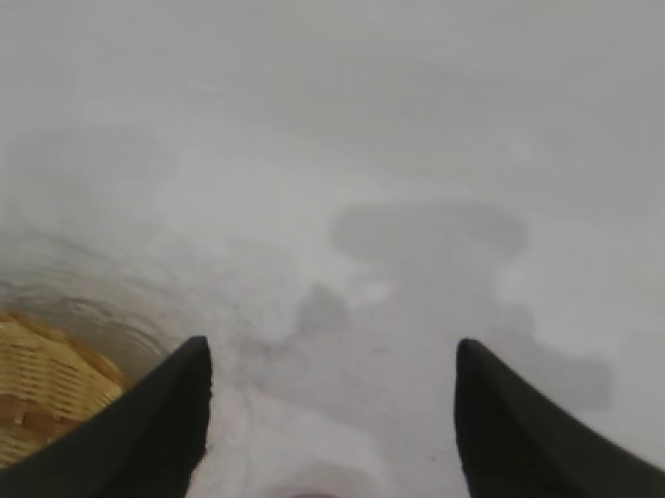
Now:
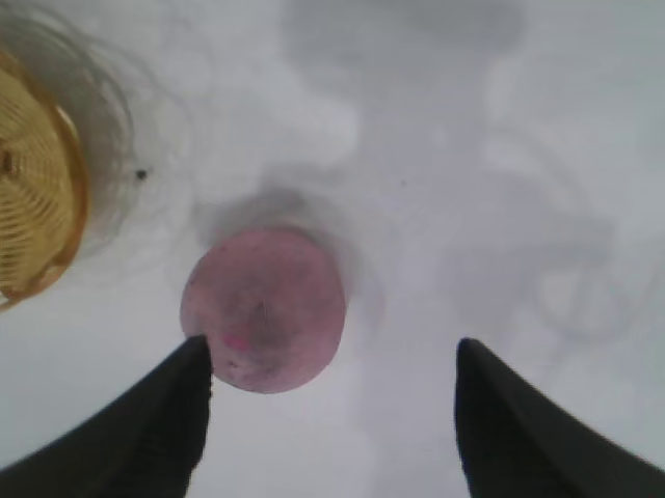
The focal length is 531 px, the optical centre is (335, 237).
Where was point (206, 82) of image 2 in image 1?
[265, 372]
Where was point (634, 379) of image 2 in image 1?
out of view
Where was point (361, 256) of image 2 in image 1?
out of view
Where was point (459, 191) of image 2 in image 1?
hidden
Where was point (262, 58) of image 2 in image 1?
[312, 352]
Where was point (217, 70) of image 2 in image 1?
[275, 362]
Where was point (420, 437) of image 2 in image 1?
out of view
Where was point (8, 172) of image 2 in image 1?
hidden
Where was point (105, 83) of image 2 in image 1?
hidden
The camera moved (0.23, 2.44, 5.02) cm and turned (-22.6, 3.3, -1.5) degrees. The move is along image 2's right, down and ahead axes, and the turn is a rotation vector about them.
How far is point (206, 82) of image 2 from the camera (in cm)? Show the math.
Same point in image 1: (265, 372)
Lens distortion: small
Without the rotation = (265, 372) rotated by (22.6, -3.3, 1.5) degrees = (234, 157)
Disparity in y = 157 - 82 = 75 px
Pixels from centre = 157 - 237 = -80 px
Depth = (focal length * move down - pixels from centre * move ahead) / disparity = (531 * 2.44 - (-80) * 5.02) / 75 = (1295.64 - (-401.6)) / 75 = 1697.24 / 75 = 22.6 cm
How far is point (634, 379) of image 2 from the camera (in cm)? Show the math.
Same point in image 1: out of view, so can't triangulate
Depth ≈ 23.4 cm
